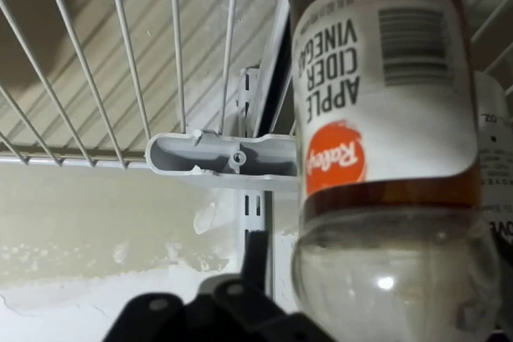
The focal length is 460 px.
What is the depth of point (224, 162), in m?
0.337
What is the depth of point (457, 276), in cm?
12.4
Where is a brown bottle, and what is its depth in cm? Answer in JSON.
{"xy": [395, 257], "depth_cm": 12.4}
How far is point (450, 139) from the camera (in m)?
0.126
